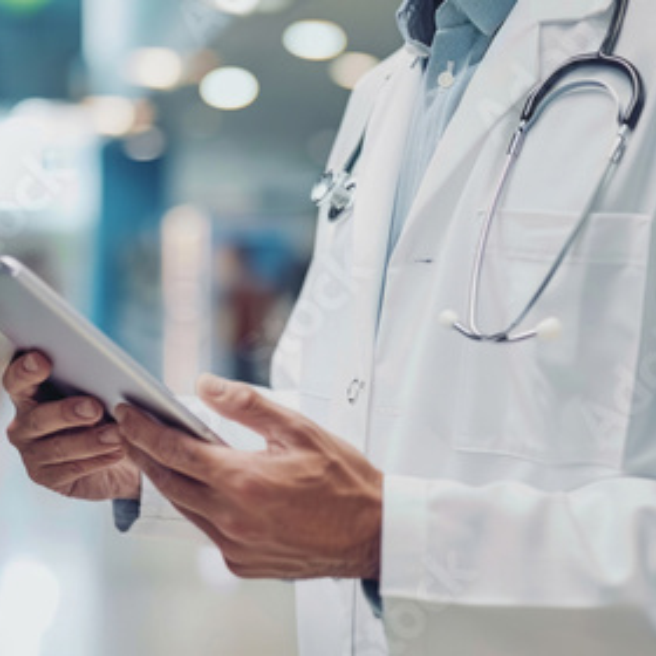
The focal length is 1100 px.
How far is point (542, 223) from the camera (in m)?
0.740
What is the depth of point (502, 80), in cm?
79.7
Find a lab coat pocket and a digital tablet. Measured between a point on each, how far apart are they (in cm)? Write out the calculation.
Lab coat pocket: pixel (568, 364), depth: about 72.4 cm
Digital tablet: pixel (66, 340), depth: about 65.9 cm
Gap across the image: about 31.8 cm
Depth gap = 72.4 - 65.9 = 6.5 cm
Total distance = sqrt(gap across the image^2 + depth gap^2) = sqrt(31.8^2 + 6.5^2) = 32.5 cm
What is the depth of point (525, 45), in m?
0.799
